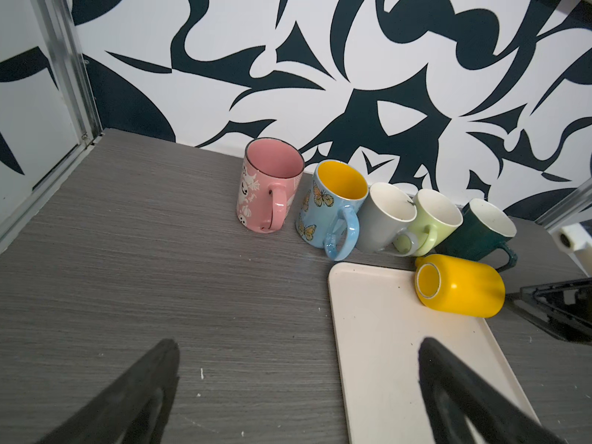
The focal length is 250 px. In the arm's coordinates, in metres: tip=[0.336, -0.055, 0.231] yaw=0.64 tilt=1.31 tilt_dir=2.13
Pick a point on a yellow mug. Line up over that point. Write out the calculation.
Yellow mug: at (457, 285)
Spot straight below the gripper: (231, 441)
Gap right in the image: about 0.285 m
Gap up in the image: about 0.160 m
Image right, in the arm's axes = (cos(yaw), sin(yaw)) = (cos(0.64), sin(0.64)) = (0.802, 0.597)
Image up, in the arm's axes = (-sin(yaw), cos(yaw)) = (-0.597, 0.802)
Move = gap right * image right + gap up * image up = 0.285 * (0.802, 0.597) + 0.160 * (-0.597, 0.802) = (0.133, 0.298) m
Goal = tip + move = (0.336, -0.055) + (0.133, 0.298) = (0.469, 0.243) m
Distance to move = sqrt(0.133^2 + 0.298^2) = 0.326 m
Already lined up (within 0.02 m)? 0.326 >= 0.02, so no
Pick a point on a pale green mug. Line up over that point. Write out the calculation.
Pale green mug: at (430, 224)
Spot straight below the gripper: (231, 441)
Gap right in the image: about 0.264 m
Gap up in the image: about 0.247 m
Image right, in the arm's axes = (cos(yaw), sin(yaw)) = (cos(0.64), sin(0.64)) = (0.802, 0.597)
Image up, in the arm's axes = (-sin(yaw), cos(yaw)) = (-0.597, 0.802)
Move = gap right * image right + gap up * image up = 0.264 * (0.802, 0.597) + 0.247 * (-0.597, 0.802) = (0.064, 0.356) m
Goal = tip + move = (0.336, -0.055) + (0.064, 0.356) = (0.400, 0.301) m
Distance to move = sqrt(0.064^2 + 0.356^2) = 0.362 m
Already lined up (within 0.02 m)? 0.362 >= 0.02, so no
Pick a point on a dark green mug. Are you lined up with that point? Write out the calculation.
Dark green mug: at (487, 228)
Spot straight below the gripper: (231, 441)
Gap right in the image: about 0.360 m
Gap up in the image: about 0.247 m
Image right, in the arm's axes = (cos(yaw), sin(yaw)) = (cos(0.64), sin(0.64)) = (0.802, 0.597)
Image up, in the arm's axes = (-sin(yaw), cos(yaw)) = (-0.597, 0.802)
Move = gap right * image right + gap up * image up = 0.360 * (0.802, 0.597) + 0.247 * (-0.597, 0.802) = (0.141, 0.413) m
Goal = tip + move = (0.336, -0.055) + (0.141, 0.413) = (0.477, 0.358) m
Distance to move = sqrt(0.141^2 + 0.413^2) = 0.436 m
Lined up (within 0.02 m)? 0.436 >= 0.02, so no
